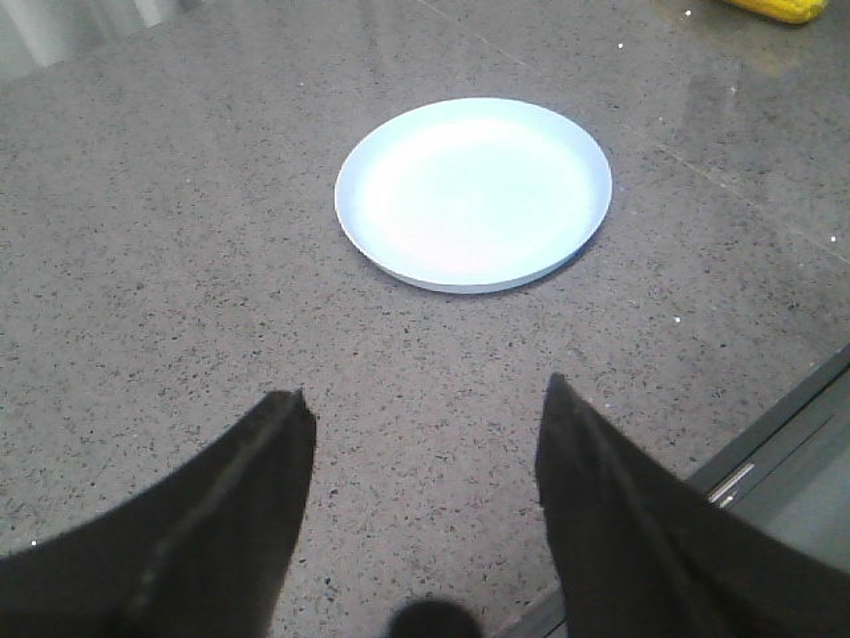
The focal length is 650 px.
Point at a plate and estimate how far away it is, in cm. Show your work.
Position in the image: (470, 196)
Edge pixels: (335, 196), (610, 196)
Apparent span = 610 − 335 = 275 px
Actual span ≈ 18.1 cm
Depth = focal length × actual span / apparent span = 650 × 18.1 / 275 = 42.8 cm
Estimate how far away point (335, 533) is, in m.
0.314
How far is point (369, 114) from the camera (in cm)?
52.8
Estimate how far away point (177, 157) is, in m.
0.515
